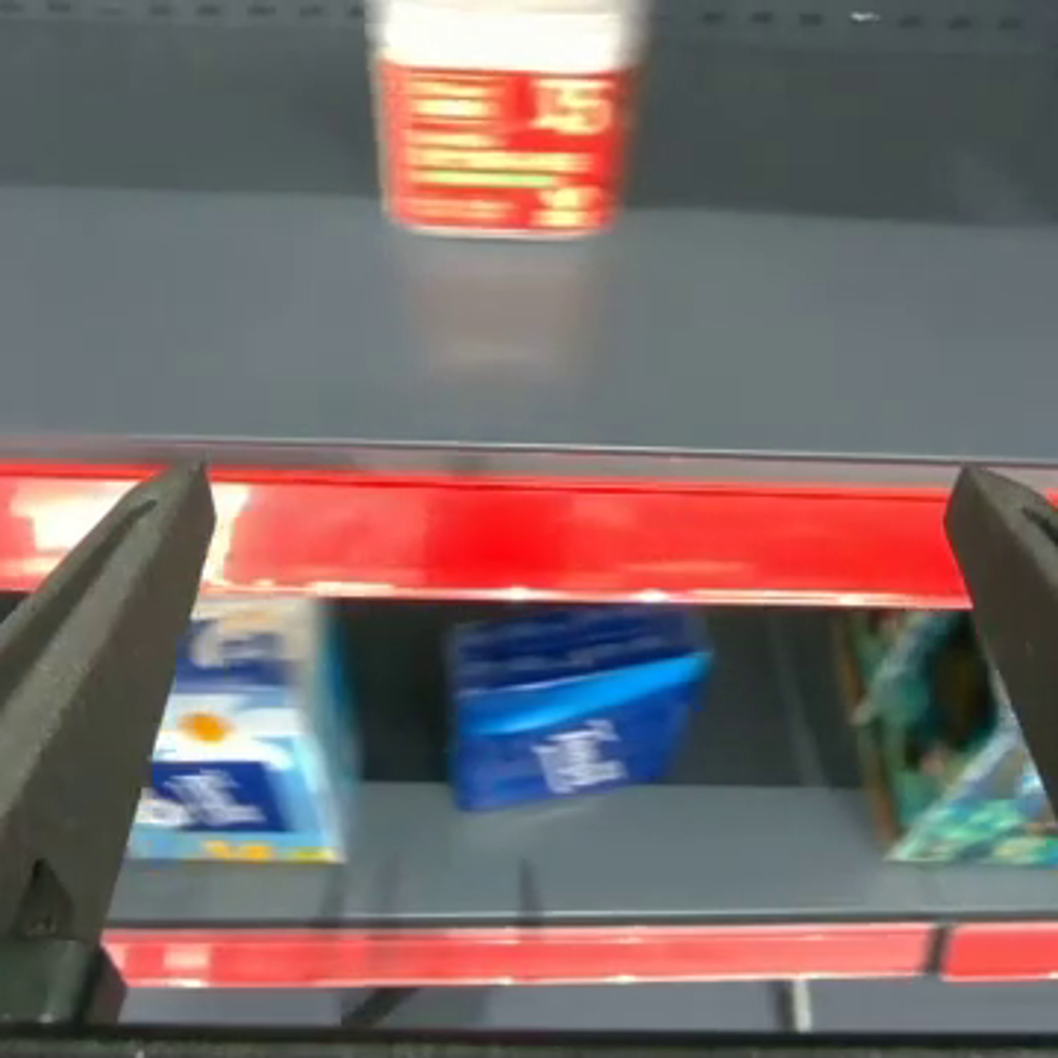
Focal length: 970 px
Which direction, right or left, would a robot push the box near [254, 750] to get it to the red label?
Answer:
Right
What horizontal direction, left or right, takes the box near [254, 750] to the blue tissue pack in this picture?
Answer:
Right
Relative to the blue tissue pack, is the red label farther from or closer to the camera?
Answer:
Closer
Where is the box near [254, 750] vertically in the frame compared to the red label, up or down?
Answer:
Down
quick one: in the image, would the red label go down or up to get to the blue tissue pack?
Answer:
Down
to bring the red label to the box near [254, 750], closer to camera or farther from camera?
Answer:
Farther
